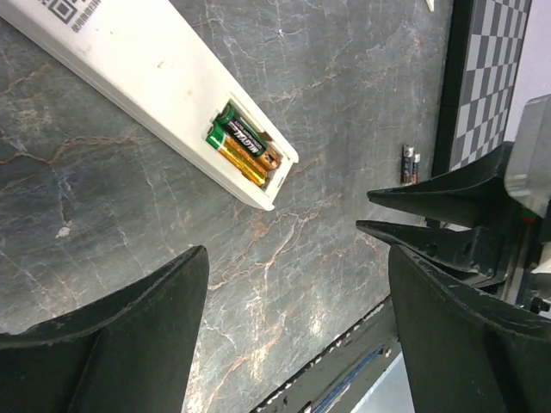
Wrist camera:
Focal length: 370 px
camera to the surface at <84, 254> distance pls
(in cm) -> 14.7 centimetres
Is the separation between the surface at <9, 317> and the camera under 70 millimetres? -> No
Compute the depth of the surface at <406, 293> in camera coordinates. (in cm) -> 11.8 centimetres
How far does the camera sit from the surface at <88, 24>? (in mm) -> 109 millimetres
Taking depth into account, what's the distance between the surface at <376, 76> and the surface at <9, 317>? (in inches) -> 10.4 inches
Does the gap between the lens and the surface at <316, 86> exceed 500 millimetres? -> No
